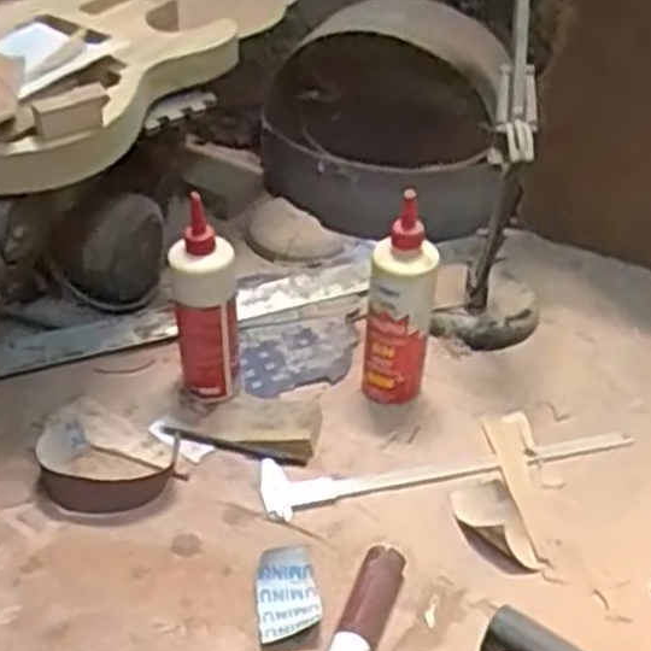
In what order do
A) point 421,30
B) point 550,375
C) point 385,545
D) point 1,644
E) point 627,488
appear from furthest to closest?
point 421,30 > point 550,375 > point 627,488 > point 385,545 > point 1,644

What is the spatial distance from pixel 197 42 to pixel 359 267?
35.0 cm

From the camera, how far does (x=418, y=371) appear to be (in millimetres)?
1029

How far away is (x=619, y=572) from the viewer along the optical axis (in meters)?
0.88

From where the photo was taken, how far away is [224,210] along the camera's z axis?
1.32 meters

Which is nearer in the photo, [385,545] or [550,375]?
[385,545]

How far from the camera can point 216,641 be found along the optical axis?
800 millimetres

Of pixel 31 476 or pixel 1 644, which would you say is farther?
pixel 31 476

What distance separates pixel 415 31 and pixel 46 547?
85.5 centimetres

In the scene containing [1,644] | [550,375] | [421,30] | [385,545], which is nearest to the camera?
[1,644]

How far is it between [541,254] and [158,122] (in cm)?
55.2

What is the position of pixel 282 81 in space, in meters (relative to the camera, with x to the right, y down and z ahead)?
(-0.064, -0.344, 1.373)

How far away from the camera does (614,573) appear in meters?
0.88

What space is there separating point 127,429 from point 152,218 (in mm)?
265

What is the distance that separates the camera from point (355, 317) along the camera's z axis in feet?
3.71

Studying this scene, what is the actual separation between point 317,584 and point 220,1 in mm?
721

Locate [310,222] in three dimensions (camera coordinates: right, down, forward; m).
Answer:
(-0.022, -0.135, 1.273)

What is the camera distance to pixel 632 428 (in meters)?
1.03

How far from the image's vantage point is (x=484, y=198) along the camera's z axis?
1234 millimetres

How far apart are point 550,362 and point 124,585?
54.8cm

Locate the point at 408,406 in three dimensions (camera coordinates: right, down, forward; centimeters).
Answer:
(8.9, 9.0, 103.7)

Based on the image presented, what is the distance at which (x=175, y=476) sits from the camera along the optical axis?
0.94m

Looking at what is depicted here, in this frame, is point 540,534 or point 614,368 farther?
point 614,368
